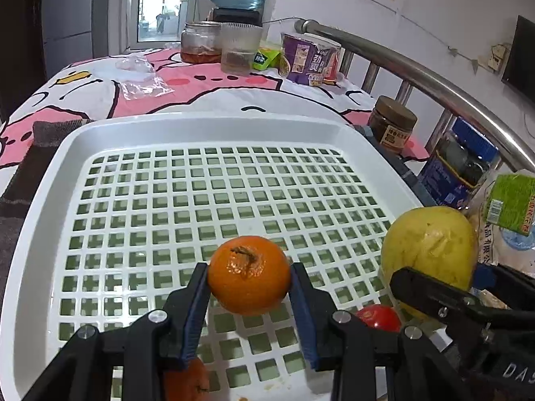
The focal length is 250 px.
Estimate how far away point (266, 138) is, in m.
0.250
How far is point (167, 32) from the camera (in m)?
2.169
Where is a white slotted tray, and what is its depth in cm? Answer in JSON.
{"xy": [51, 169], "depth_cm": 14.7}
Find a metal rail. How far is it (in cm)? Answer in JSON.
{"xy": [412, 65], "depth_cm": 40.4}
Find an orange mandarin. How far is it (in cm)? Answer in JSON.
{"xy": [249, 274], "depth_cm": 9.9}
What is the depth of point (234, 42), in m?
0.417
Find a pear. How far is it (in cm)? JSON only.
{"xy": [429, 242], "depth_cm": 10.6}
